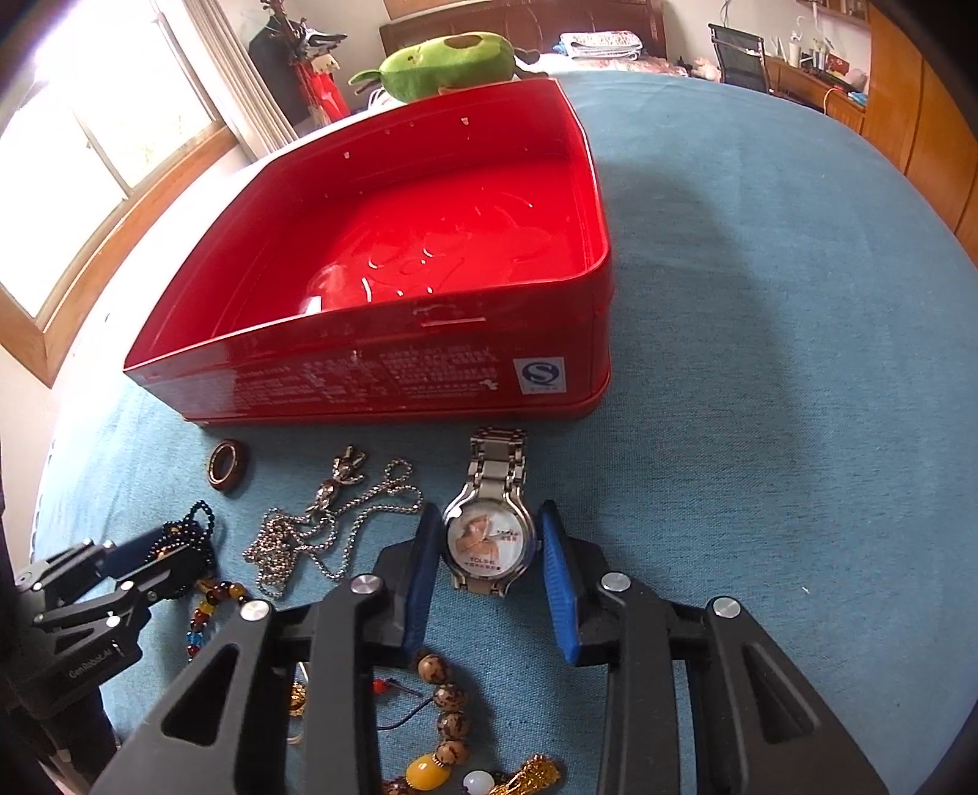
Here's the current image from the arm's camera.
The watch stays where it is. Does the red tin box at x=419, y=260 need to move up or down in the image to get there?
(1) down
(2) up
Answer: (1)
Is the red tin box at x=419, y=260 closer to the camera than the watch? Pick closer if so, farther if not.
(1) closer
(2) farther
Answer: (2)
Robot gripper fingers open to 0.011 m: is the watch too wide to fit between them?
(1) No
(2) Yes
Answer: (2)
